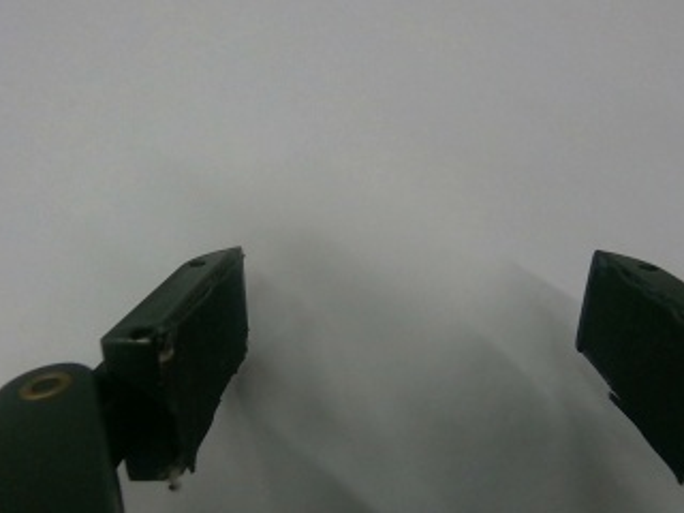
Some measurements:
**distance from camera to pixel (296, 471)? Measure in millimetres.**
113 mm.

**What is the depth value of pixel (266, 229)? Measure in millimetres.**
141 mm.

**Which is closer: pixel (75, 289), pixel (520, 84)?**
Pixel (75, 289).

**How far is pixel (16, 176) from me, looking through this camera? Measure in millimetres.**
138 mm.

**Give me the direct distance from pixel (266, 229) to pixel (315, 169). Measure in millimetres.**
28 mm.

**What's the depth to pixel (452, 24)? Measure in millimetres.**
202 mm.

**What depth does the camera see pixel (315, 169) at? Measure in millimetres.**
154 mm.

